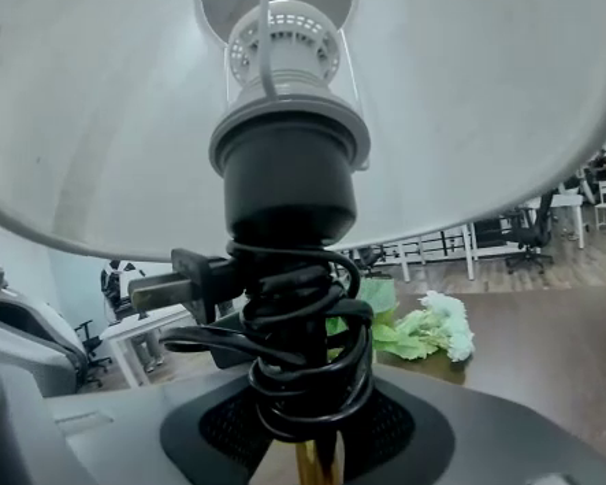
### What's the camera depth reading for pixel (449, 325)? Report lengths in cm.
28.5

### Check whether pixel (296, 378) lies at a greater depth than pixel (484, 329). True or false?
False.

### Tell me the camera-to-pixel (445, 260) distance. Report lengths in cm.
305.5

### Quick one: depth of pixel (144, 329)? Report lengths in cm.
115.1

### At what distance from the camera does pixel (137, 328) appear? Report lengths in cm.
112.2

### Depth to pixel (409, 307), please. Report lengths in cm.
49.3

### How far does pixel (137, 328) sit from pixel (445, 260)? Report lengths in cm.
403.1

